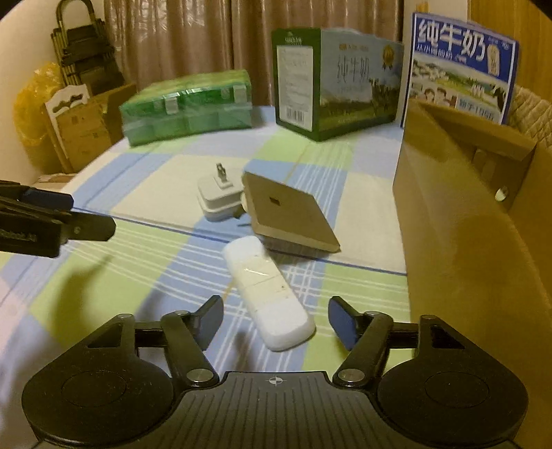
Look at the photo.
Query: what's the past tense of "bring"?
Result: Brought
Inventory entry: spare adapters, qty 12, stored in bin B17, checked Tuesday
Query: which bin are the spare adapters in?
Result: B17
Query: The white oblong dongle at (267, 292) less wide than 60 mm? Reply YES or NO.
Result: YES
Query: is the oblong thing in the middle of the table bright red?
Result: No, it's white.
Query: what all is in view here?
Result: A white oblong object, a brown angular object, a small white block-like piece, some boxes and black gripper parts on a table.
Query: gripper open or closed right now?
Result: Open, fingers apart.
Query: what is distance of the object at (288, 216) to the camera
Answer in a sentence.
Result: The camera is separated from the object at (288, 216) by 233 mm.
